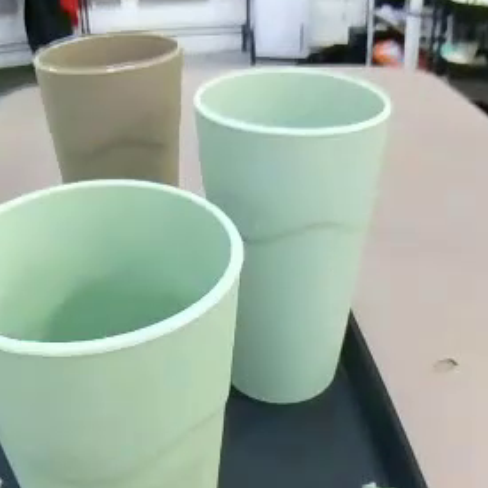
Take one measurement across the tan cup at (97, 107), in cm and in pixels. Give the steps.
Actual size ≈ 7.6 cm
Endpoints: (45, 106), (180, 110)
Size in pixels = √((180 - 45)² + (110 - 106)²) = 135 px
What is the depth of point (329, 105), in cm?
29.5
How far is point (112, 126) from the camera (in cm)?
33.5
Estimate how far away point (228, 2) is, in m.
3.638
